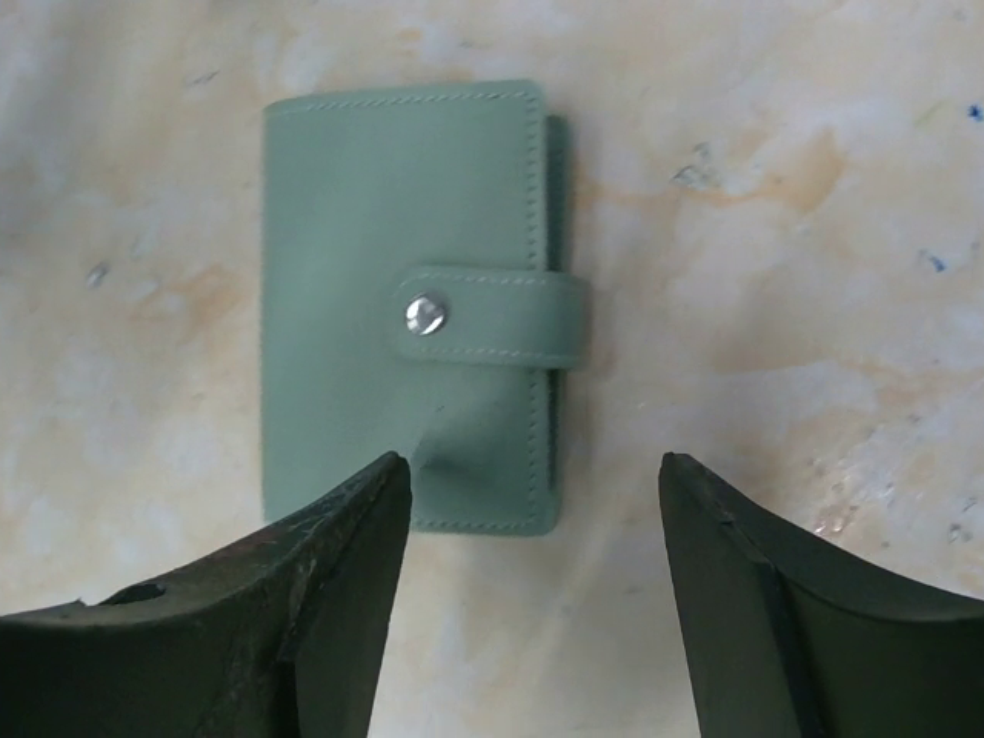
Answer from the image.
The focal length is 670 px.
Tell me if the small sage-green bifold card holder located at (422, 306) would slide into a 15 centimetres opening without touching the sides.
Yep.
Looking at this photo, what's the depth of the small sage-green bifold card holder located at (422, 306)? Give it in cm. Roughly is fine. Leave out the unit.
15
